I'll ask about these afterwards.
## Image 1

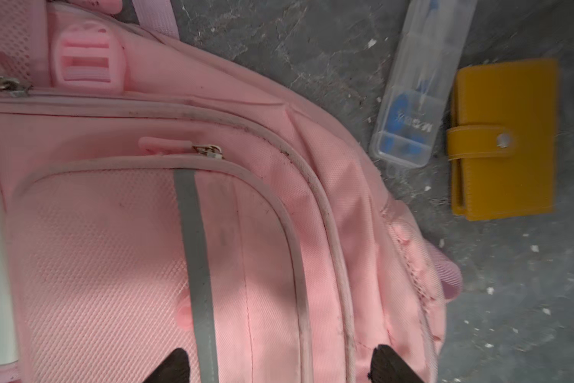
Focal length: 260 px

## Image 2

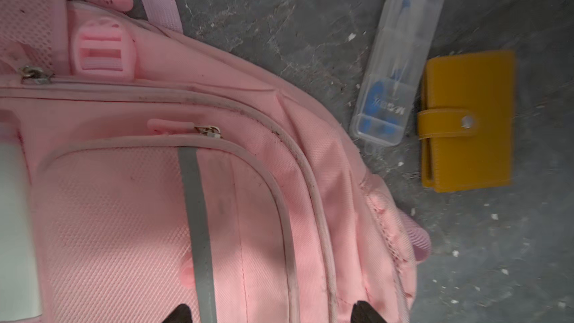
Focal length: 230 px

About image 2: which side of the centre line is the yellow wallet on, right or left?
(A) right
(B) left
(A)
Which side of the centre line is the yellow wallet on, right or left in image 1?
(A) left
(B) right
(B)
